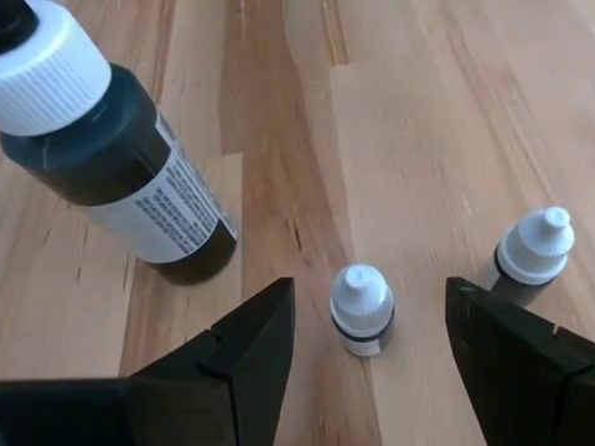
(1) the camera and the point at (254, 41) more than 12 cm apart? Yes or no?
Solution: yes
(2) How far is the point at (296, 254) to the point at (254, 41) in cm?
Solution: That's roughly 13.6 cm.
(3) Give the depth of the point at (210, 346) relative to the camera. Use cm.
Solution: The point at (210, 346) sits about 6.9 cm away.
(4) Could you tell me how far apart the point at (451, 94) and the point at (191, 97) really are in cm?
Solution: Straight line: 13.0 cm.
(5) Is the point at (105, 109) nearer to the camera than the point at (296, 254), or the other way round?
Solution: The point at (105, 109) is closest.
(6) Is the point at (191, 97) more than 10 cm from where the picture was taken? Yes or no?
Solution: yes
(7) How much distance separates the camera from the point at (562, 248) in cm?
Solution: 9.5 cm from the camera.
